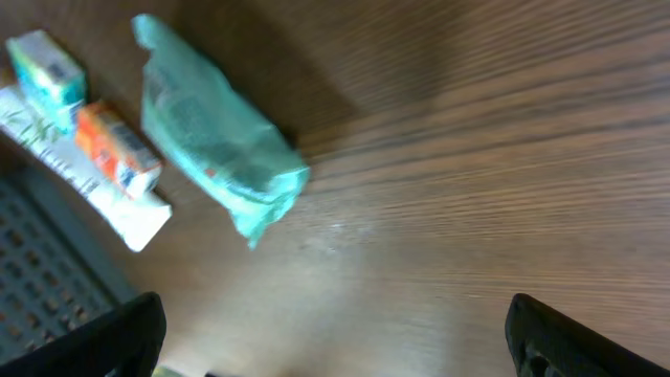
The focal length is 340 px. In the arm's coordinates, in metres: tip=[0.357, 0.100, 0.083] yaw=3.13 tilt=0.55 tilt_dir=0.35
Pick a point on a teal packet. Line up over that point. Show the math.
Teal packet: pixel (207, 130)
Spot straight below the gripper: (429, 164)
Gap right in the picture ≈ -0.107 m
Gap up in the picture ≈ 0.006 m
Picture right, in the arm's axes = (cos(yaw), sin(yaw)) = (cos(3.13), sin(3.13)) = (-1.000, 0.012)
Picture up, in the arm's axes = (-sin(yaw), cos(yaw)) = (-0.012, -1.000)
Move = gap right * picture right + gap up * picture up = -0.107 * (-1.000, 0.012) + 0.006 * (-0.012, -1.000) = (0.107, -0.007) m
Target = tip + move = (0.357, 0.100) + (0.107, -0.007) = (0.464, 0.093) m
Length of the move = sqrt(0.107^2 + (-0.007)^2) = 0.107 m
Lined up to begin with (within 0.02 m)? 0.107 >= 0.02, so no
